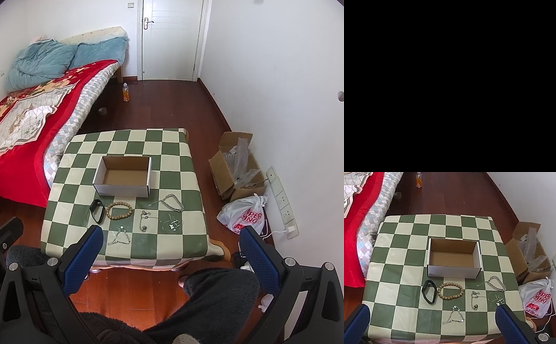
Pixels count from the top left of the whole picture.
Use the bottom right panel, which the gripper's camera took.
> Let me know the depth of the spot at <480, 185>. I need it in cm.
approx. 198.9 centimeters
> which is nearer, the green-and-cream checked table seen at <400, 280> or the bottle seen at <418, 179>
the green-and-cream checked table
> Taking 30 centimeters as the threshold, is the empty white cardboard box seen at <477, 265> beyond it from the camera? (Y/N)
Y
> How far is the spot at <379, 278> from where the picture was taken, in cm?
approx. 50.2 centimeters
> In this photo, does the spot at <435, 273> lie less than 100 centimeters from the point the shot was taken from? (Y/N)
Y
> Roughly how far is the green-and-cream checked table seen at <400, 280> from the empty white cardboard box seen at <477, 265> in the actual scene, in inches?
approx. 10.9 inches
